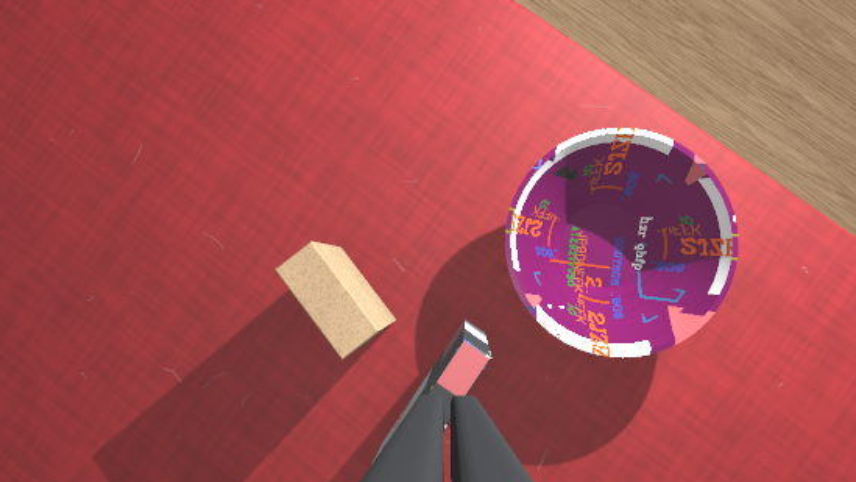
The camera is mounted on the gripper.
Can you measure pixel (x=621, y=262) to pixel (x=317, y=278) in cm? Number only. 21
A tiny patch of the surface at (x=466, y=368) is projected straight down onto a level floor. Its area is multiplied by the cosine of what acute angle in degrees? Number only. 0
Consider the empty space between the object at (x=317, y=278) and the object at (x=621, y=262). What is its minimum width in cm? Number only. 8
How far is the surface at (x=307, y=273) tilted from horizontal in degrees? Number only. 0
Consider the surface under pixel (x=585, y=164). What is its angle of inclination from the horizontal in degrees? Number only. 51
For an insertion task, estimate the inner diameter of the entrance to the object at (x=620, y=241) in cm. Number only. 14
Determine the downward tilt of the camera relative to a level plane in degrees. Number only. 85
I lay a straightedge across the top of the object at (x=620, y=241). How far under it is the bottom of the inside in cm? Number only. 5
